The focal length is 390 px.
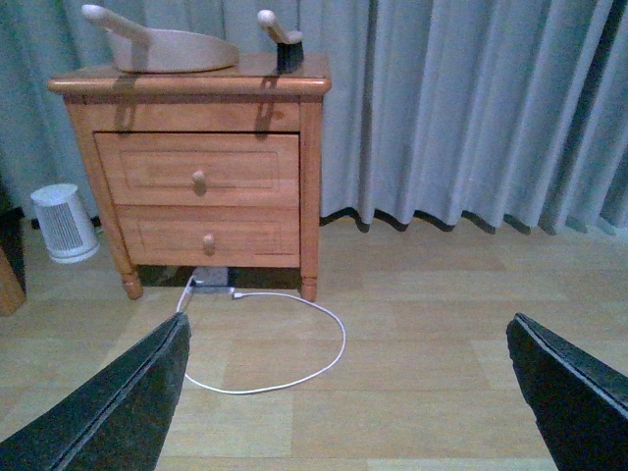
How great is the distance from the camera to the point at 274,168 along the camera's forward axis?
0.742 m

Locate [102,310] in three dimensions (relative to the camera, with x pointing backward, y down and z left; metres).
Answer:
(-0.909, 0.166, 0.494)

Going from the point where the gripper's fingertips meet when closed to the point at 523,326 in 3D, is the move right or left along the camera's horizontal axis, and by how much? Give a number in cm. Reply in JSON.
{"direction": "right", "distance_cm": 4.3}

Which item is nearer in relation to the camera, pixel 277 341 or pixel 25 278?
pixel 277 341

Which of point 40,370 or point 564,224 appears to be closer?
point 40,370

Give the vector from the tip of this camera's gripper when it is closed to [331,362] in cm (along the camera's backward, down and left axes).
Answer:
(-67.9, 22.3, -2.7)

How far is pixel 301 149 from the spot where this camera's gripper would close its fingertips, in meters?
0.636

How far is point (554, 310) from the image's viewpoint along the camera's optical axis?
0.912m

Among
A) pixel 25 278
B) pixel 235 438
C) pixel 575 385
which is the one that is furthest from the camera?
pixel 25 278

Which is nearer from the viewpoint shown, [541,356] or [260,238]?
[541,356]

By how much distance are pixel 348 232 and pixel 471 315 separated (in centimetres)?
44.6

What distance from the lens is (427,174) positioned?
1.091 m

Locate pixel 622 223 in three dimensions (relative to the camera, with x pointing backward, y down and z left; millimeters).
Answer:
(-1066, -46, -852)

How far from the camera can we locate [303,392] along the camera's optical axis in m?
0.721

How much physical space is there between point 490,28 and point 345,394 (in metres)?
0.834

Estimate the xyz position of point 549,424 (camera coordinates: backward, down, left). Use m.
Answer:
(-0.085, 0.041, -0.052)

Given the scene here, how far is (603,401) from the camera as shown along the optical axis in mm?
71

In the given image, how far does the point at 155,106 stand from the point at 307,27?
1.438ft

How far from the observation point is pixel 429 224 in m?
1.244

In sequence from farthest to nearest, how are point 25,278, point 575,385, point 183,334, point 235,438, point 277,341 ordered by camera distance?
1. point 25,278
2. point 277,341
3. point 235,438
4. point 183,334
5. point 575,385

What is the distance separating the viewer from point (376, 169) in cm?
110.6

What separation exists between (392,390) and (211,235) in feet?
1.577

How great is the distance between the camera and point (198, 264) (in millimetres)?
884

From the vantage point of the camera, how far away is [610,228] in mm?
1138

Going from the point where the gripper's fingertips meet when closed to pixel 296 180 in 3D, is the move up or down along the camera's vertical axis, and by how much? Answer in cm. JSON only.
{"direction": "up", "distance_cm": 13.8}

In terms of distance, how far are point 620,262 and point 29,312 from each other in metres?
1.525
